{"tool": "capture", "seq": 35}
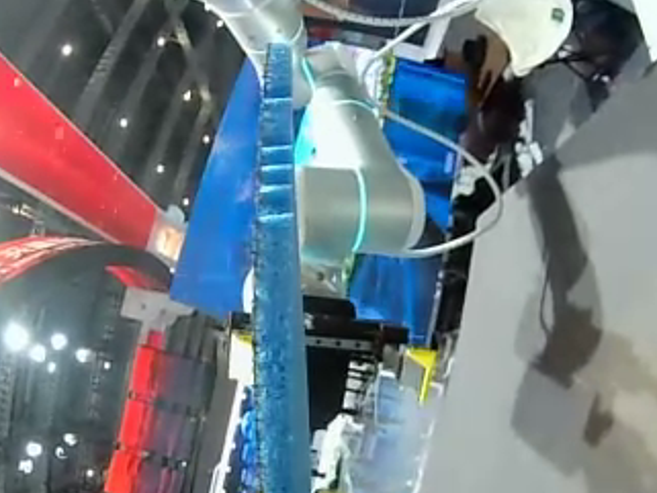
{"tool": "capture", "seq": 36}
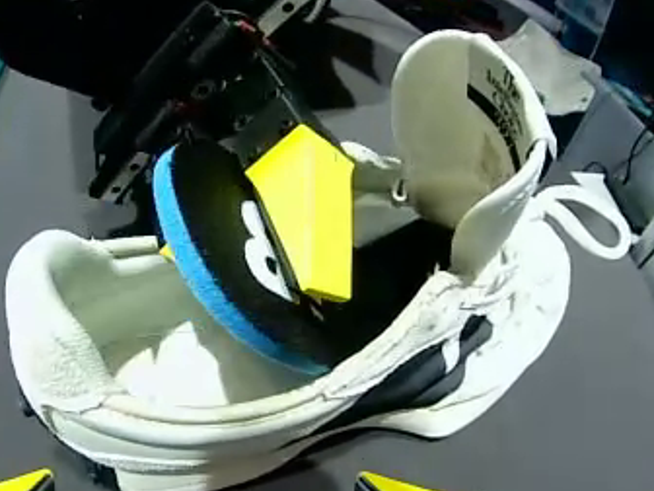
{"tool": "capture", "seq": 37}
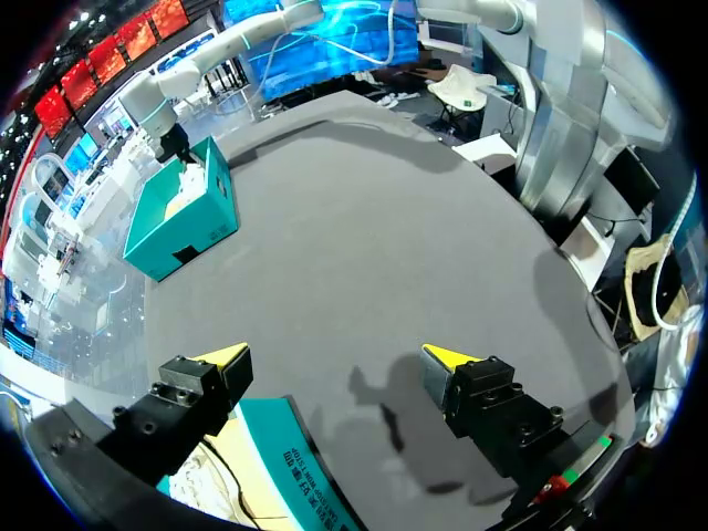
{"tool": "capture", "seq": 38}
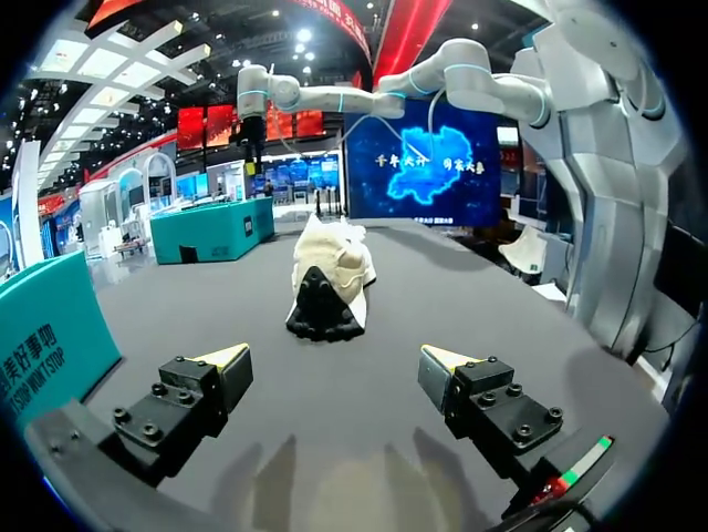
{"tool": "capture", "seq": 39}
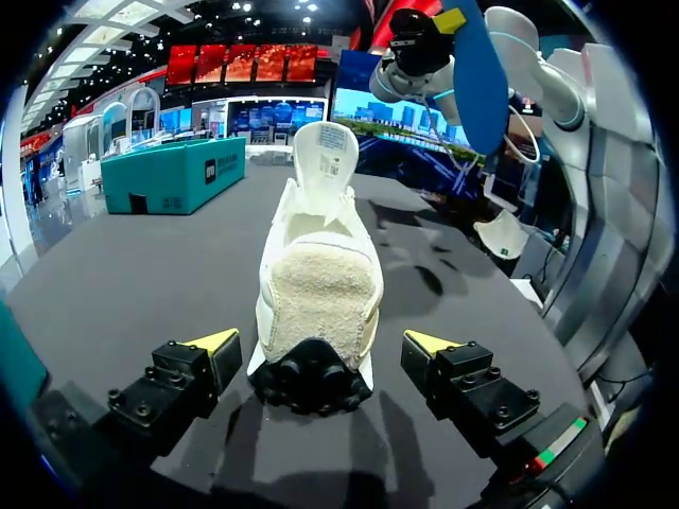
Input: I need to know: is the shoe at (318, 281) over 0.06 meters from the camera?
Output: Yes
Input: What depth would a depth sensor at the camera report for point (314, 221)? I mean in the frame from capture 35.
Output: 0.42 meters
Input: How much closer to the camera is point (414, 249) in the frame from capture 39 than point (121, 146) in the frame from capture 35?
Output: 5.35 meters
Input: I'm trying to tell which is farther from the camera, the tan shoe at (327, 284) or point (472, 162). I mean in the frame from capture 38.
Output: Point (472, 162)
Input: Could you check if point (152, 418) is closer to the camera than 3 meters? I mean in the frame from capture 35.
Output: No
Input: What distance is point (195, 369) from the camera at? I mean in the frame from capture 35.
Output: 6.16 meters
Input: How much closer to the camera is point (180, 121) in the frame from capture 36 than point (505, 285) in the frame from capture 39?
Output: 0.15 meters
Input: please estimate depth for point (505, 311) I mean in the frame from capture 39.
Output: 0.23 meters
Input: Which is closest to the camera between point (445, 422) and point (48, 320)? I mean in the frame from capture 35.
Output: Point (445, 422)
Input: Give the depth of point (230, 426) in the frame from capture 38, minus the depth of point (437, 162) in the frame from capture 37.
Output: -0.40 meters
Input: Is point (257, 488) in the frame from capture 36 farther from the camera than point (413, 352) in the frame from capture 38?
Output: No
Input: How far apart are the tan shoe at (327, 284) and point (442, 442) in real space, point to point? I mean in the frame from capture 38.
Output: 0.17 meters
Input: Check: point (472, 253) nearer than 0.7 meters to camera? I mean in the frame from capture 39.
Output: Yes
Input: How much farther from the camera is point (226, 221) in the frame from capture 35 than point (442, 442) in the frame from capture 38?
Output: 2.28 meters
